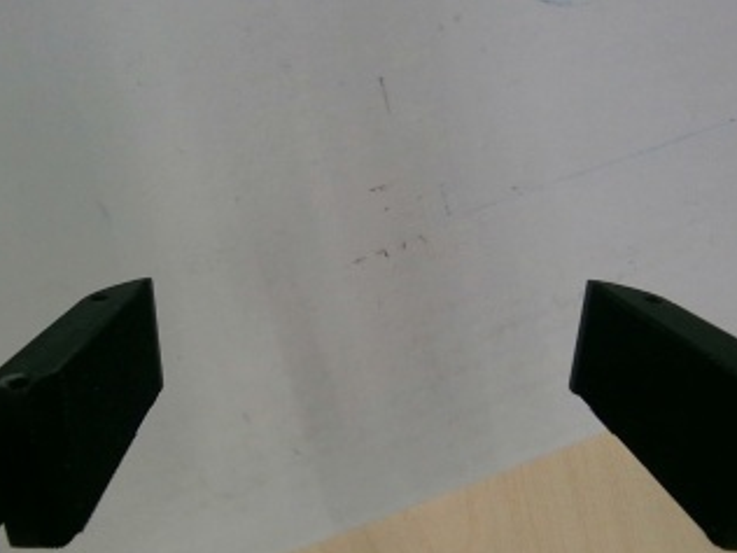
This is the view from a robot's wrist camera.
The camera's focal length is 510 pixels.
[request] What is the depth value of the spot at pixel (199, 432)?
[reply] 0.210 m.
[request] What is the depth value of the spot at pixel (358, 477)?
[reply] 0.227 m.
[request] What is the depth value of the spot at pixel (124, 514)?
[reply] 0.205 m.
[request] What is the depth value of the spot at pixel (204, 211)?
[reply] 0.202 m.
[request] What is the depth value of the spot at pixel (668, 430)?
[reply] 0.083 m.
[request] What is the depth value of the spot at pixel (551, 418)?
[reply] 0.245 m.
